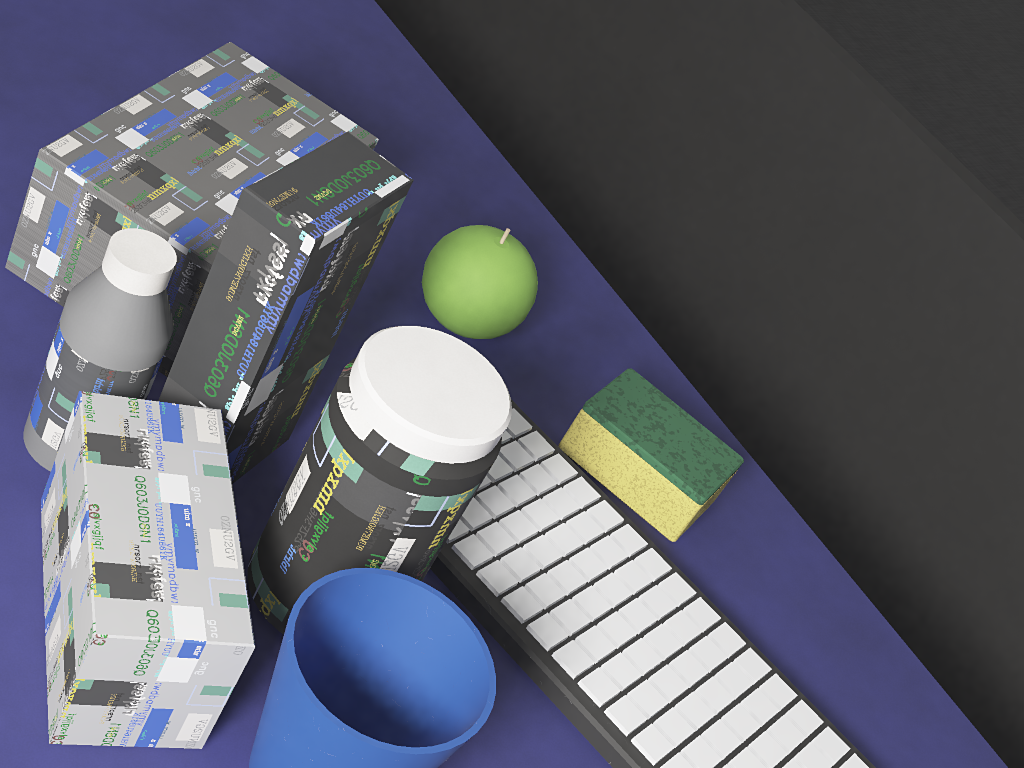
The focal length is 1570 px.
Of the bottle near (105, 337) and the sponge near (650, 453), which sits deeper in the scene? Tell me briefly. My answer is the sponge.
Of the box near (141, 576) and the point at (907, 611), which sits deeper in the scene? Tell me briefly. My answer is the point at (907, 611).
Of the point at (992, 326) and the point at (753, 583), which sits deeper in the scene? Tell me briefly. My answer is the point at (992, 326).
Of the point at (927, 725) and the point at (141, 572), which sits deeper in the scene? Tell me briefly. My answer is the point at (927, 725).
Of the point at (346, 347) and the point at (166, 650), which sits deeper in the scene? Tell me briefly. My answer is the point at (346, 347).
